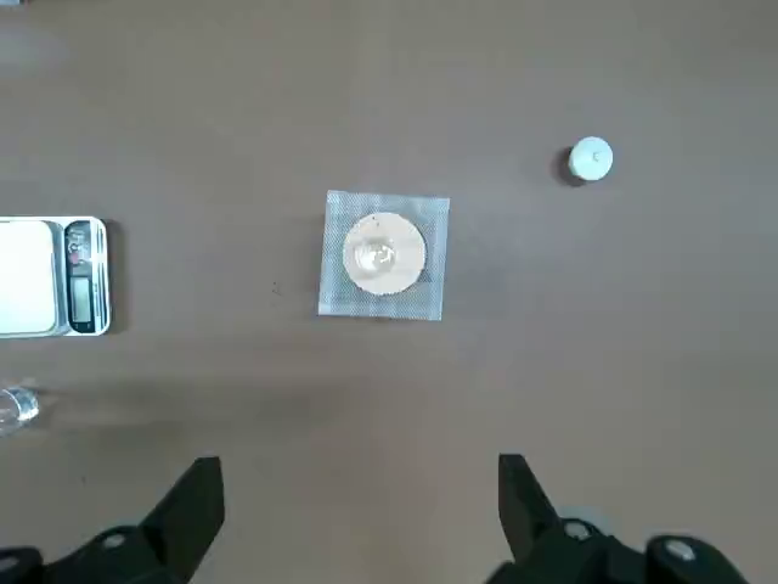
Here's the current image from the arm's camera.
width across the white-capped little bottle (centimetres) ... 5.4
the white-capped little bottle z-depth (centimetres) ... 56.3
